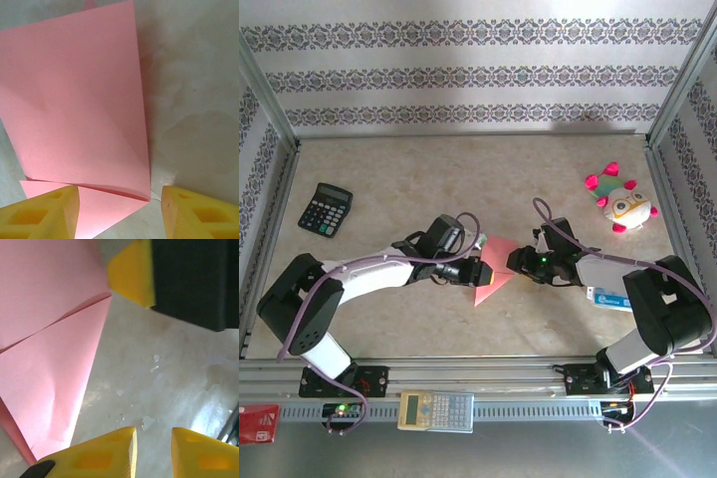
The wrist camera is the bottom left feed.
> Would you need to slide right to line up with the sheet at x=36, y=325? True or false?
False
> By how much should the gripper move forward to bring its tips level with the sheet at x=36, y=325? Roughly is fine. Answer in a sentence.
Moving straight along its axis, the tool tip reaches the level of the sheet at x=36, y=325 after 6 cm.
